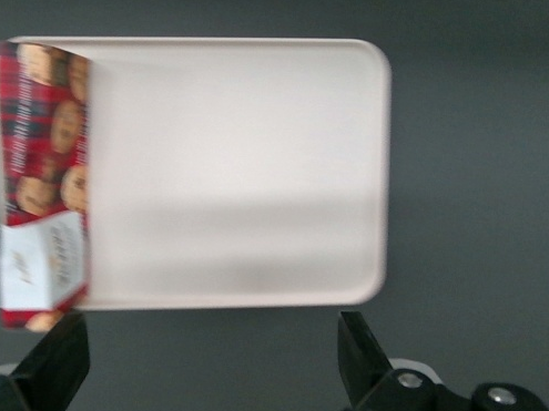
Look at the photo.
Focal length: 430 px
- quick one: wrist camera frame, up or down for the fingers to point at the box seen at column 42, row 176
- up
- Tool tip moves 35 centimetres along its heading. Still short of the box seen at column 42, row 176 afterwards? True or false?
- false
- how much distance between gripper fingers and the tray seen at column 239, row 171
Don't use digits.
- twenty-seven centimetres
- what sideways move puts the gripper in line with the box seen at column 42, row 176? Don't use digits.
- sixteen centimetres left
